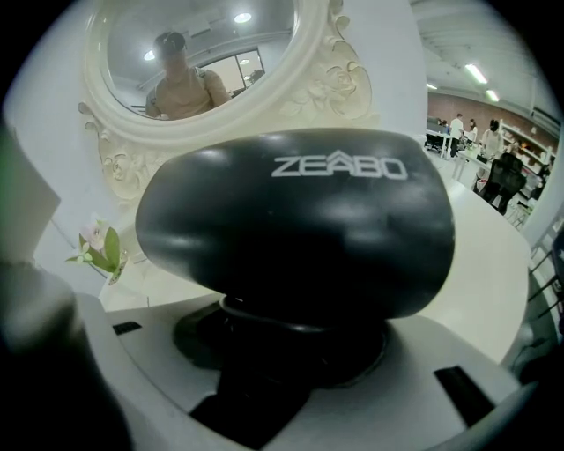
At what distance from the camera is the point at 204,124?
18.8cm

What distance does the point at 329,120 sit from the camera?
0.23 m

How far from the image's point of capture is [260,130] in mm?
221

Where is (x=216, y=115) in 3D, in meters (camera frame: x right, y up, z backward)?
(-0.117, 0.196, -0.185)

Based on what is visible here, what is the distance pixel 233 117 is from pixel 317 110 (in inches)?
6.41

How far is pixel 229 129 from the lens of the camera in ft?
0.68

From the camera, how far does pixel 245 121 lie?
203 millimetres

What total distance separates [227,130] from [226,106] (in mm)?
47

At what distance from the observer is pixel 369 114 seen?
22.0 cm

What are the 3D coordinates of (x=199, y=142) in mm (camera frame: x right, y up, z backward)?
(-155, 157, -205)

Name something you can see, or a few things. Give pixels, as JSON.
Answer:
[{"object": "hair dryer", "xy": [295, 221]}]

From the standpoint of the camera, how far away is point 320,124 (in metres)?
0.23

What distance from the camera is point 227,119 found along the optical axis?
193 millimetres
